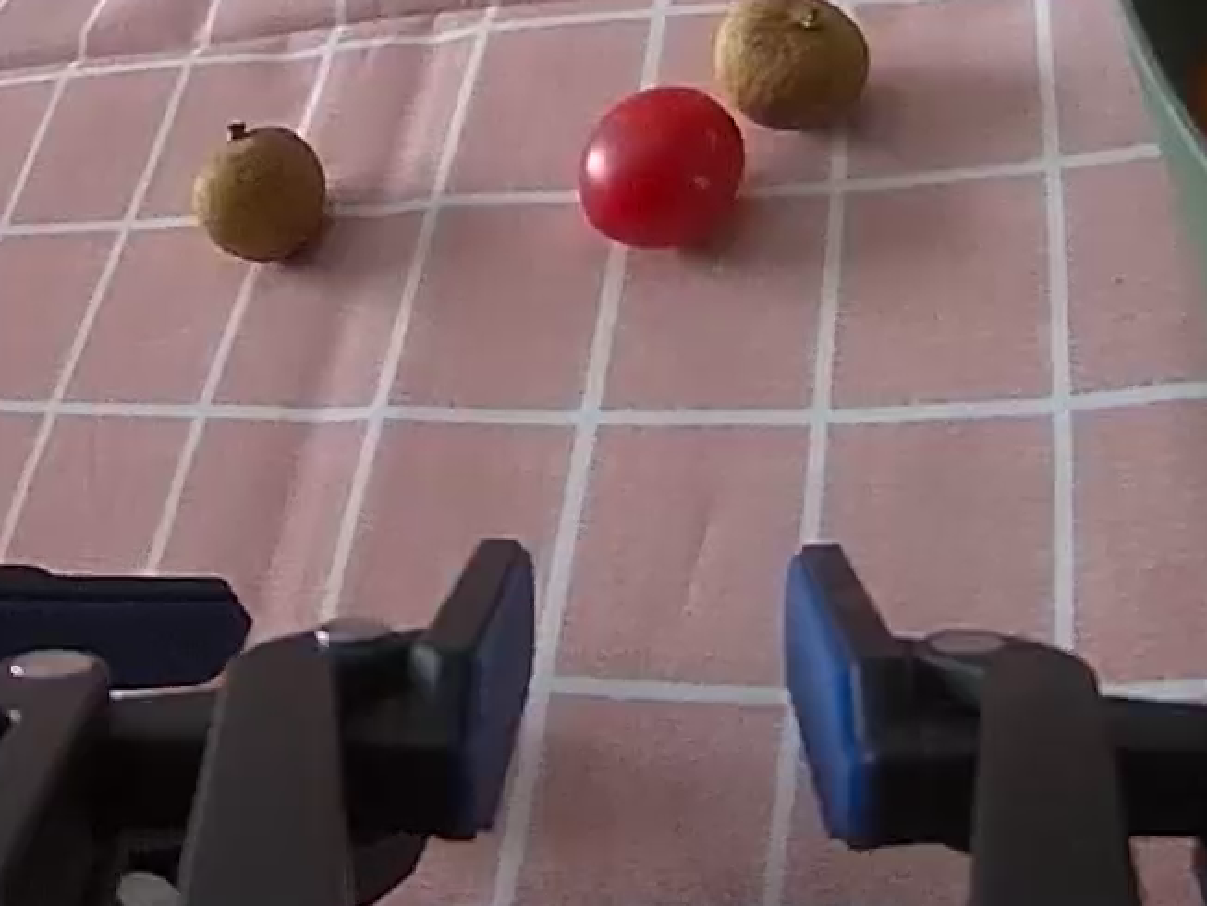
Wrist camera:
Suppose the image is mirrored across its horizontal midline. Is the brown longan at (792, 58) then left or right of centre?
Right.

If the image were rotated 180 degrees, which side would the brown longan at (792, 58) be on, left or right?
Left.

